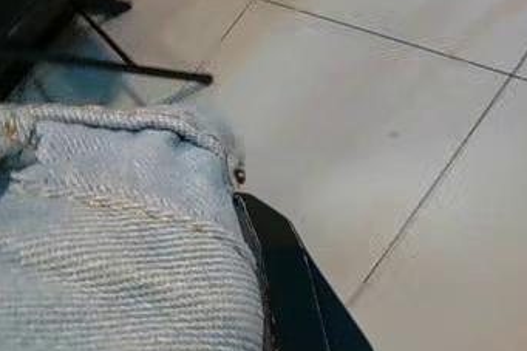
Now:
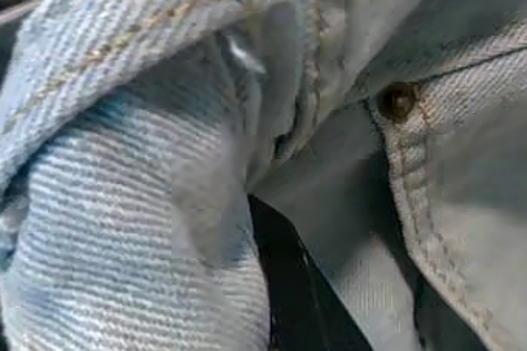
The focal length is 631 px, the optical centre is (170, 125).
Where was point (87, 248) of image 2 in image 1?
out of view
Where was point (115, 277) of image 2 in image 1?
out of view
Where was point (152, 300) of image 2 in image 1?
out of view
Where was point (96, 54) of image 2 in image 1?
out of view
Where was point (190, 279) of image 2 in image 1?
out of view
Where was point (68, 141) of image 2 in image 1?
out of view
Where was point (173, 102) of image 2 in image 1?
out of view
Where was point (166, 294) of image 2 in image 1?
out of view
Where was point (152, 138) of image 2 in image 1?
out of view
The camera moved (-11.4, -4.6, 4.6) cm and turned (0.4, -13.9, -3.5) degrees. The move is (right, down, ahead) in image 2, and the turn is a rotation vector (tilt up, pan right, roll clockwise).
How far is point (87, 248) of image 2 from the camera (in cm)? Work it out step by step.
In image 1: out of view, so can't triangulate
Depth by eye ≈ 6.4 cm
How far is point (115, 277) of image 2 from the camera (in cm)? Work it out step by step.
In image 1: out of view, so can't triangulate
Depth by eye ≈ 6.4 cm
